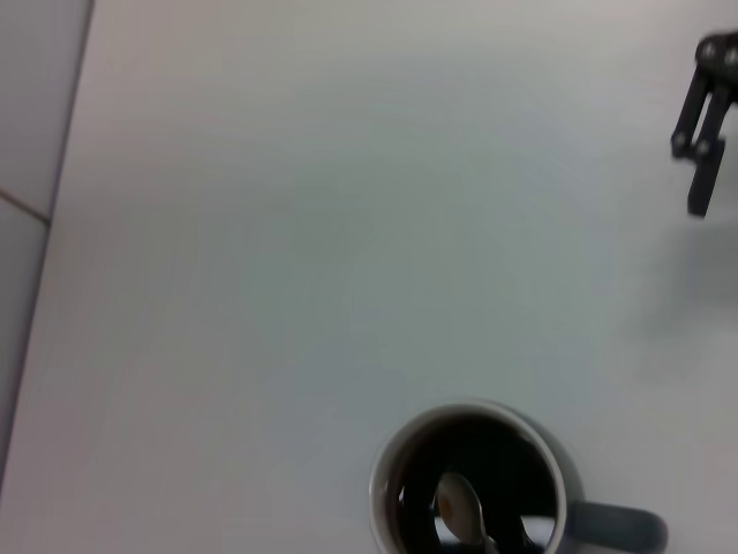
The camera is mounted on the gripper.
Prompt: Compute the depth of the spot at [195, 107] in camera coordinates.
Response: About 20.1 in

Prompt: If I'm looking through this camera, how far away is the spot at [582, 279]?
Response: About 15.1 in

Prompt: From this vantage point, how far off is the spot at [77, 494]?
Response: About 16.9 in

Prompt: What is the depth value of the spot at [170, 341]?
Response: About 17.7 in

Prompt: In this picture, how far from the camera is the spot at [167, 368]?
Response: About 17.4 in

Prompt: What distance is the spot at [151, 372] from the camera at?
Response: About 17.5 in

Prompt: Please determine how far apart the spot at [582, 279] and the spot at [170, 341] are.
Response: About 10.0 in

